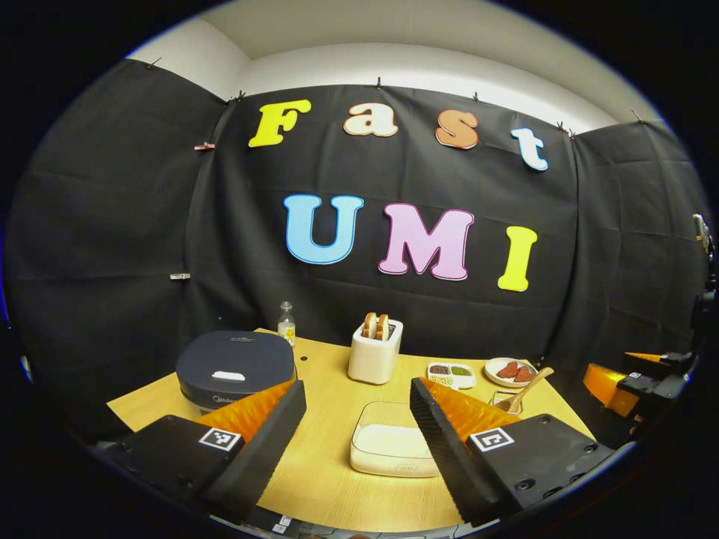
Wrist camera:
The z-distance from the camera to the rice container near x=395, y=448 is 34 cm.
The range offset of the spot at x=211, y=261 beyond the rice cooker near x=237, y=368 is 63 cm.
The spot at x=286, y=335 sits 81 cm from the camera.
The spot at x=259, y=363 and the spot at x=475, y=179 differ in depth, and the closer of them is the spot at x=259, y=363.
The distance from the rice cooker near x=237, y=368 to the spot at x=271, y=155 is 103 cm.
